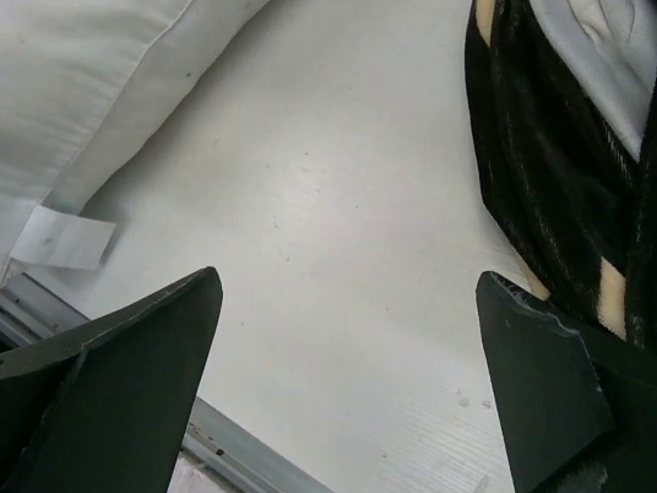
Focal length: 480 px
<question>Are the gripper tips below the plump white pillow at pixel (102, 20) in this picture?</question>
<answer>yes</answer>
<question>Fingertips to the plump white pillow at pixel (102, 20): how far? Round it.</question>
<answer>~33 cm</answer>
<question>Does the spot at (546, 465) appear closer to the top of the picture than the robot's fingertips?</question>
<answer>no</answer>
